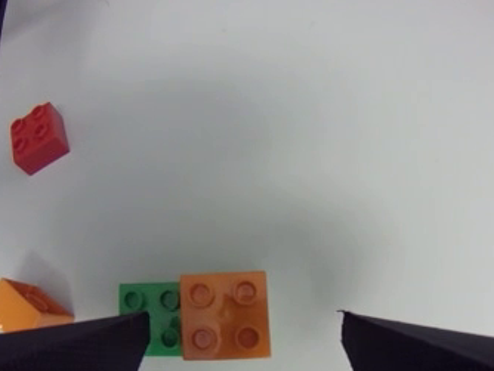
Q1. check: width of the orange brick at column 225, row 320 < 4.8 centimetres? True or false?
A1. true

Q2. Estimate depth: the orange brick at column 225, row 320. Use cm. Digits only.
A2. 11.5

